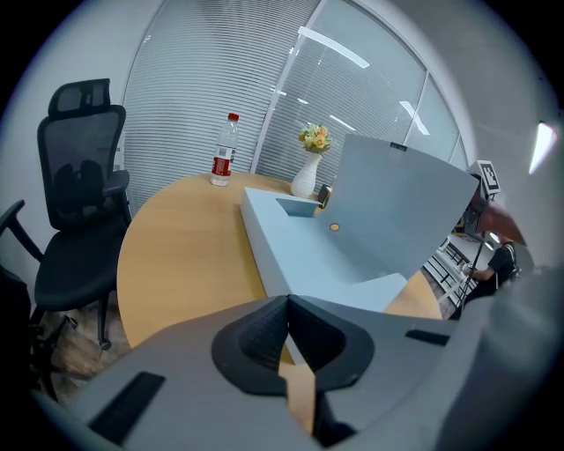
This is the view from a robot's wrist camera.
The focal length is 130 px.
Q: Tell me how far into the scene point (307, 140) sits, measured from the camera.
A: 0.461 m
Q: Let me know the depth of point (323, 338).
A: 0.060 m
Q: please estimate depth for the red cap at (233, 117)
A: 0.320 m
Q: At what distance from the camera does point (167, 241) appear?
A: 0.169 m
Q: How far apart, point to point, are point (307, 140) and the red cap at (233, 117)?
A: 0.285 m
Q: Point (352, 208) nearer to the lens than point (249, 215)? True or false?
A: false
